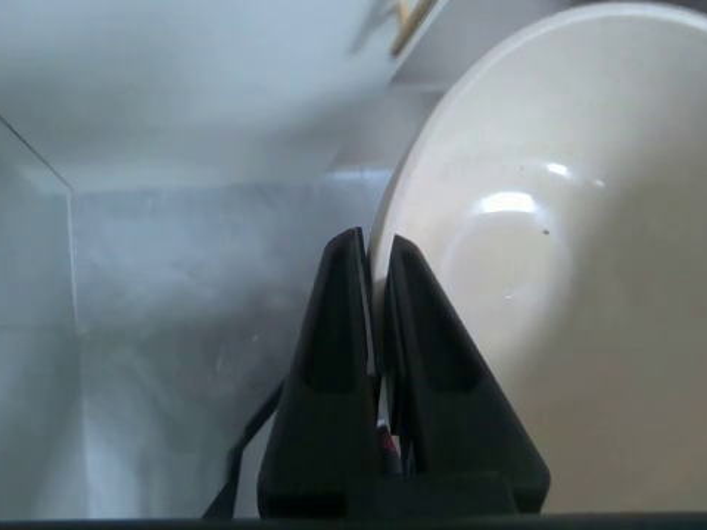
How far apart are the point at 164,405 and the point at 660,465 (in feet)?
2.814

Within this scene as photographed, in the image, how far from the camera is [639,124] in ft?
0.531

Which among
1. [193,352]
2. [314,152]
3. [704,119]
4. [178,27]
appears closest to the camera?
[704,119]

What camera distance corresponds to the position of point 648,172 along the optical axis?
17.2 centimetres

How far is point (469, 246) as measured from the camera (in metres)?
0.178

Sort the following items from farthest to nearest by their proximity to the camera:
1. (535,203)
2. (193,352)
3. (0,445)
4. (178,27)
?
(193,352), (0,445), (178,27), (535,203)

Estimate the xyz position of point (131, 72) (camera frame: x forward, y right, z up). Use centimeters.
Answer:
(42.7, -20.0, 17.4)

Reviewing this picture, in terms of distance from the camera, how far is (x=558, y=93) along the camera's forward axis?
0.150m

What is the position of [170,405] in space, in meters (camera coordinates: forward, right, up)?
(0.866, -0.337, -0.258)

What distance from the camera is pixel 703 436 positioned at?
0.510 ft

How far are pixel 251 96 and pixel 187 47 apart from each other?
0.368 feet

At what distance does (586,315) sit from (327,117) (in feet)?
1.579

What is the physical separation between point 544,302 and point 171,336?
2.680 ft

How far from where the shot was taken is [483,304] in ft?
0.589

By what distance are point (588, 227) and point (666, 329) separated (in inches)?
1.77

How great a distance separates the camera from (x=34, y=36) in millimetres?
356

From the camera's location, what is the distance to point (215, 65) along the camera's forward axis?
436 millimetres

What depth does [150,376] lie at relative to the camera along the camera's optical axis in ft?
2.831

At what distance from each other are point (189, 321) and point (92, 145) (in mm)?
403

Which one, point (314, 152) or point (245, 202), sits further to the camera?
point (245, 202)

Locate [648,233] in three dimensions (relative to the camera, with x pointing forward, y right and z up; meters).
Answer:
(0.177, 0.107, 0.011)
